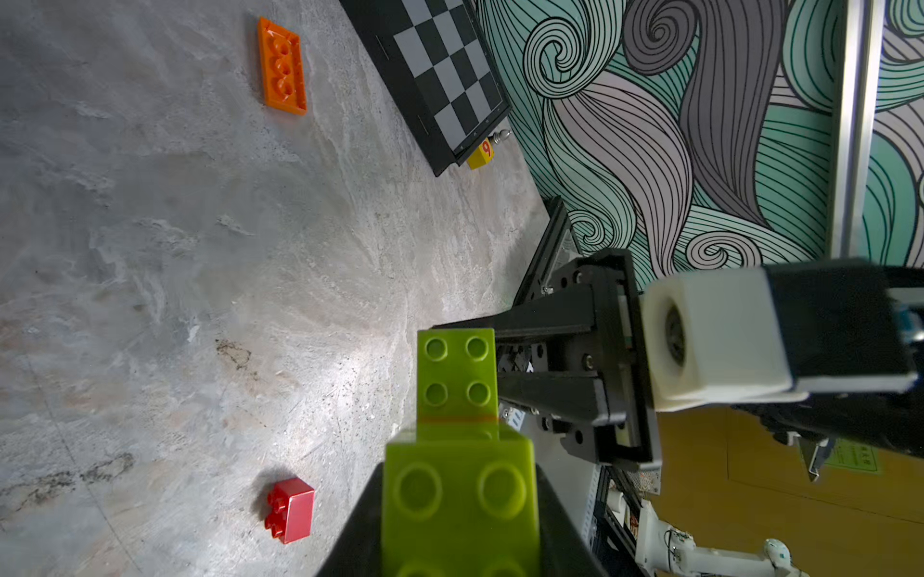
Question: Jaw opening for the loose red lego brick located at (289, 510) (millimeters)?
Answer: 30 mm.

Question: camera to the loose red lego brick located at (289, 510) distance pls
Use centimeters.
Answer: 24.1 cm.

